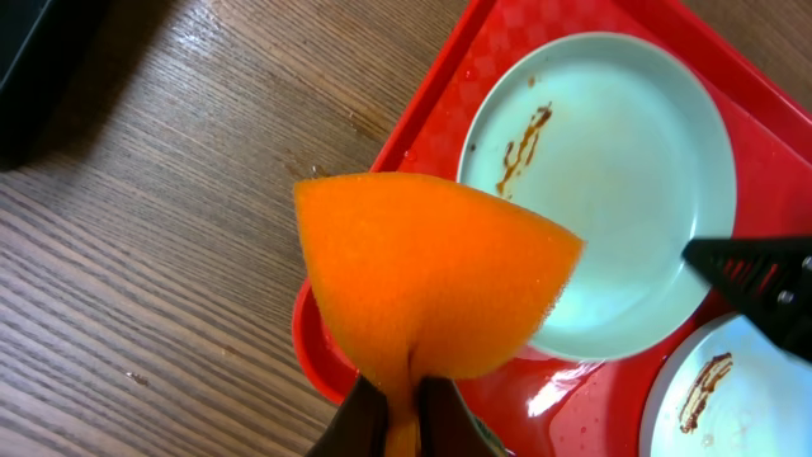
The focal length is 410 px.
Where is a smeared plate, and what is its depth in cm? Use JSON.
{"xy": [624, 173], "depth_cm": 25.9}
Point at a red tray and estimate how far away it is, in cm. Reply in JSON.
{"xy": [553, 414], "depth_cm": 25.9}
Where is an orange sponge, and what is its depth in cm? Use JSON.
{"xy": [440, 267], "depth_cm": 9.2}
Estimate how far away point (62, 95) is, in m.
0.20
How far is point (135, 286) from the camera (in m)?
0.21
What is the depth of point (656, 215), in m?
0.27
